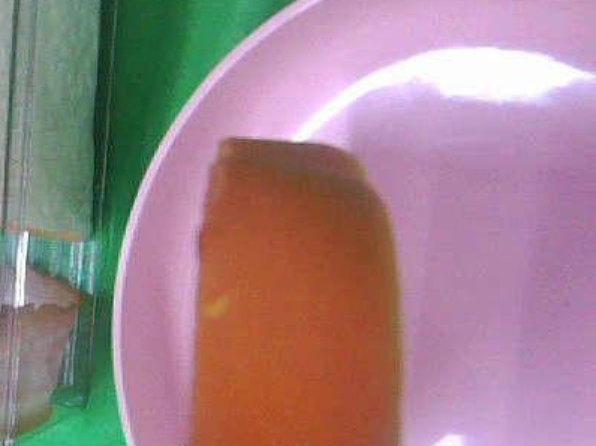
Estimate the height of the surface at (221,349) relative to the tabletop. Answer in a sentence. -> The surface at (221,349) is 14.8 centimeters above the tabletop.
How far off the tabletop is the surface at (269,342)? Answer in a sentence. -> The surface at (269,342) is 14.6 centimeters above the tabletop.
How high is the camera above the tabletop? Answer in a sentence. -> The lens's height over the tabletop is 20.6 centimeters.
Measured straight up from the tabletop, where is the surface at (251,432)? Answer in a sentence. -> Relative to the tabletop, the height of the surface at (251,432) is 14.9 centimeters.
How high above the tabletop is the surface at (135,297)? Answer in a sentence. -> Relative to the tabletop, the height of the surface at (135,297) is 2.5 centimeters.
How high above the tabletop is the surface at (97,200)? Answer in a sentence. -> Relative to the tabletop, the height of the surface at (97,200) is 0.0 centimeters.
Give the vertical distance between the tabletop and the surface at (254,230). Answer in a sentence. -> Measured up from the tabletop, the surface at (254,230) is at 14.3 centimeters.
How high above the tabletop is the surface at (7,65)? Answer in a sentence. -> Relative to the tabletop, the height of the surface at (7,65) is 4.7 centimeters.
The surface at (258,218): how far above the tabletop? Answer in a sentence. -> Measured up from the tabletop, the surface at (258,218) is at 14.2 centimeters.
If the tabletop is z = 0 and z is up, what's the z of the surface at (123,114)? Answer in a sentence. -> Measured up from the tabletop, the surface at (123,114) is at 0.0 centimeters.
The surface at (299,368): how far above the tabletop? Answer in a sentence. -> Relative to the tabletop, the height of the surface at (299,368) is 14.5 centimeters.
